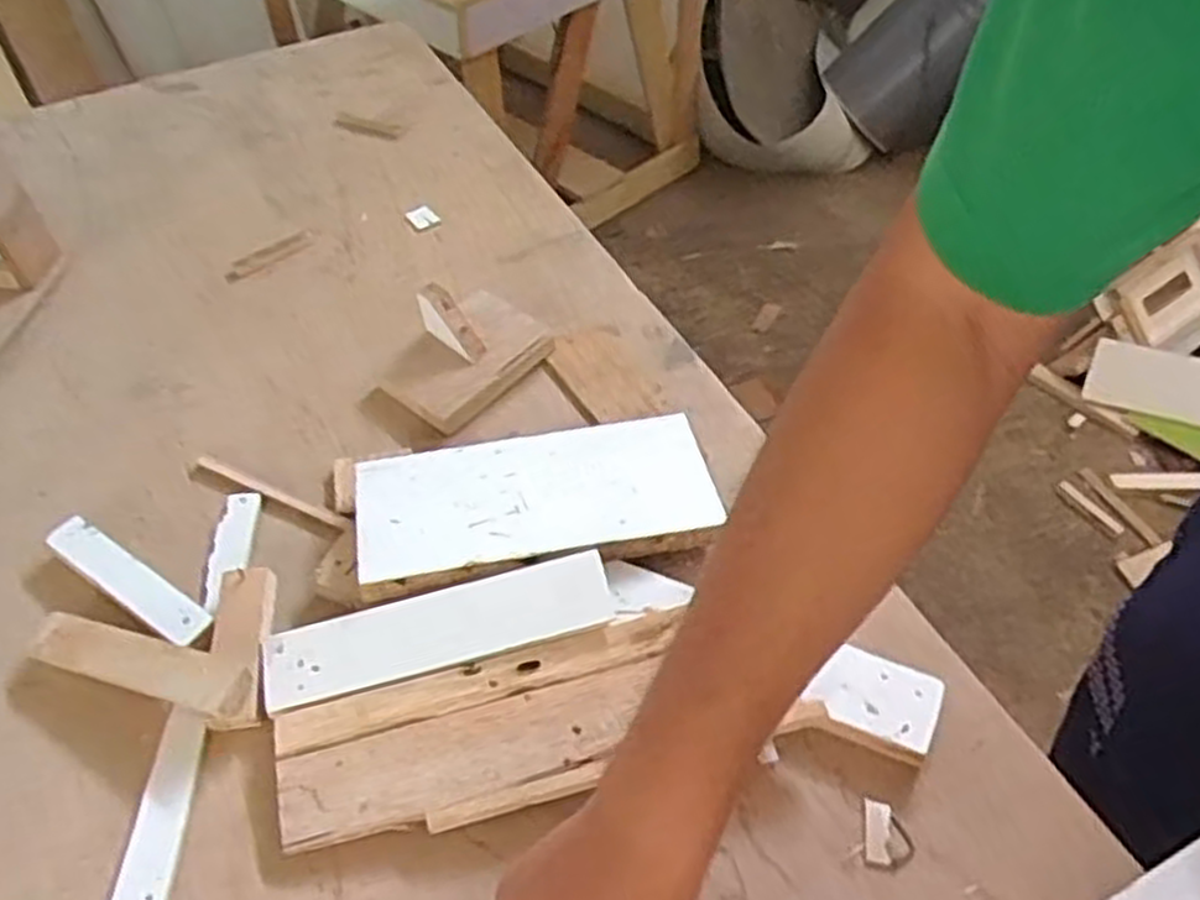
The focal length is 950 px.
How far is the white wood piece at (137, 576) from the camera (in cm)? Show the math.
Edge pixels: (56, 527), (200, 635)
True size ≈ 11.0 cm
Apparent size = √((200 - 56)² + (635 - 527)²) = 180 px
Distance from the camera = focal length · true size / apparent size = 950 · 11.0 / 180 = 58.1 cm
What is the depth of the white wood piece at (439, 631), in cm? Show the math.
Edge pixels: (263, 678), (607, 584)
True size ≈ 20.1 cm
Apparent size = √((607 - 263)² + (678 - 584)²) = 357 px
Distance from the camera = focal length · true size / apparent size = 950 · 20.1 / 357 = 53.5 cm
